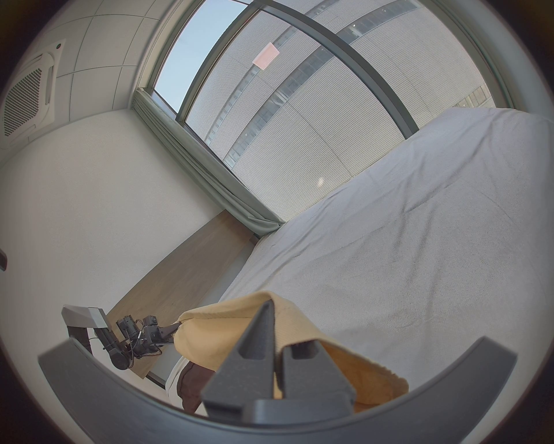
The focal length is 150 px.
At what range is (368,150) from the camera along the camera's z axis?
953 mm

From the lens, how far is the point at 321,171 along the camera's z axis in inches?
45.11

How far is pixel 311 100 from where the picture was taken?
0.910 meters

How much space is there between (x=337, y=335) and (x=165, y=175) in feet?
5.639

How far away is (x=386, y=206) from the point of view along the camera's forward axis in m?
0.452

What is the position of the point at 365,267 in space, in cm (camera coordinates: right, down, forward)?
(22.9, 11.7, 34.1)

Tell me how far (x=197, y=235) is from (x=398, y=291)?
1.286 meters

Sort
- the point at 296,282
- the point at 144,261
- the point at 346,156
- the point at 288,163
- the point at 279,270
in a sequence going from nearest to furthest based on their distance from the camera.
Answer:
the point at 296,282 < the point at 279,270 < the point at 144,261 < the point at 346,156 < the point at 288,163

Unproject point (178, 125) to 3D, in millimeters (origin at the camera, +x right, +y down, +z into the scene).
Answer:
(-982, -963, 1170)

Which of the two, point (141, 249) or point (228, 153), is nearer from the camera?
point (141, 249)

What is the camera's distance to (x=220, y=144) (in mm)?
1297

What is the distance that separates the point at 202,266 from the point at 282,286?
761 mm

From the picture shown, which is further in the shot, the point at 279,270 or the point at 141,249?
the point at 141,249

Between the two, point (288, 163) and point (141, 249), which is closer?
point (141, 249)

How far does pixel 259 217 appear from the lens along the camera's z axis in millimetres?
1382

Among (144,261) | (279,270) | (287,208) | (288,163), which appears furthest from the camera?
(287,208)

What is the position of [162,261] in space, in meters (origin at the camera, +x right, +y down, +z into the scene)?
(-0.792, 0.273, 0.867)

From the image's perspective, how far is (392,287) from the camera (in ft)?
0.795

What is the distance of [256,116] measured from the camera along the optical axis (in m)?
1.084

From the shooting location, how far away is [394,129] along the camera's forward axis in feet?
2.649

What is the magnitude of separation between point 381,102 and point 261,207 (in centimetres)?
128.5

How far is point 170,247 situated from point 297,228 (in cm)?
95.9

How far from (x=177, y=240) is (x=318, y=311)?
3.735 ft
